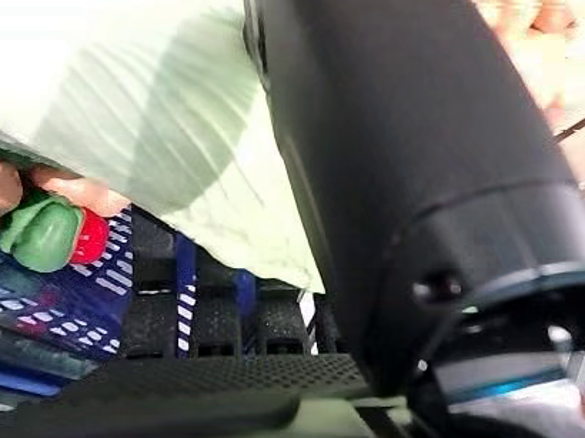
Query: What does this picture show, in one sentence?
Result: A black gripper is seen close up beside a large pale green leafy vegetable, with a blue perforated basket and a green and red item to the left.
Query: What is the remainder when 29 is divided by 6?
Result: Five
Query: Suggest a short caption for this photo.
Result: Robot gripper reaching over vegetables
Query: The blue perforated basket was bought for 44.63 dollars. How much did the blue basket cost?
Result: The blue basket cost 44.63 dollars.
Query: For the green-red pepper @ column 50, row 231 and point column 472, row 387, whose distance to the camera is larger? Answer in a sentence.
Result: Between the green-red pepper @ column 50, row 231 and point column 472, row 387, the more distant from the lens is the green-red pepper @ column 50, row 231.
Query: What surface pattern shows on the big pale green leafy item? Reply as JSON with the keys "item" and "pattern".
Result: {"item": "pale green leafy item", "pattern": "branching veins"}
